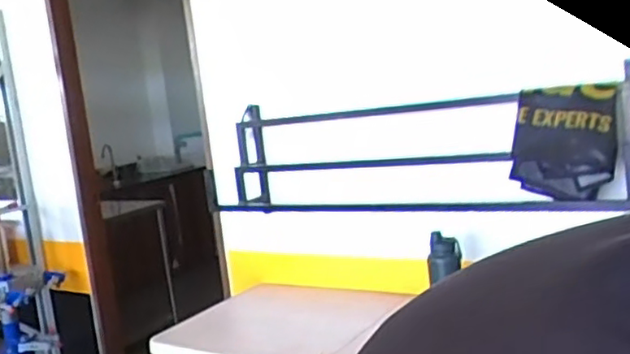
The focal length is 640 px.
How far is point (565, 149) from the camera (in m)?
1.537
